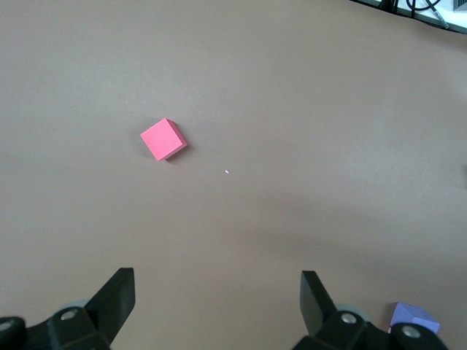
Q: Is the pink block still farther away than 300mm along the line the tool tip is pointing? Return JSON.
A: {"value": true}
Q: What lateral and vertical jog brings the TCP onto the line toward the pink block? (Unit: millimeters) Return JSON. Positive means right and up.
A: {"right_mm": -132, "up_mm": 106}
